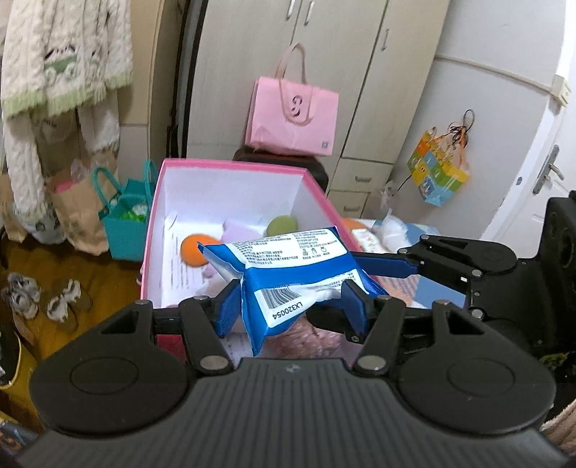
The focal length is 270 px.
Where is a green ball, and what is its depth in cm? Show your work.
Position in the image: (283, 225)
Opposite edges: (267, 227), (297, 222)
Size in pixels = sqrt((297 - 267)^2 + (227 - 222)^2) = 30 px
Real size ≈ 4.6 cm
Depth = focal length * real size / size in pixels = 270 * 4.6 / 30 = 41.4 cm
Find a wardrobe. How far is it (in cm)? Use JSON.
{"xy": [324, 54], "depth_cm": 89.7}
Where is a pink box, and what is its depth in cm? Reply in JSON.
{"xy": [230, 164], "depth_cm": 35.0}
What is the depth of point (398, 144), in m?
1.27
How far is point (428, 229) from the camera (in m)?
0.58
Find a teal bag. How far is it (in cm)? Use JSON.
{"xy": [126, 220], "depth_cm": 75.6}
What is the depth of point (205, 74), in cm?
83.3
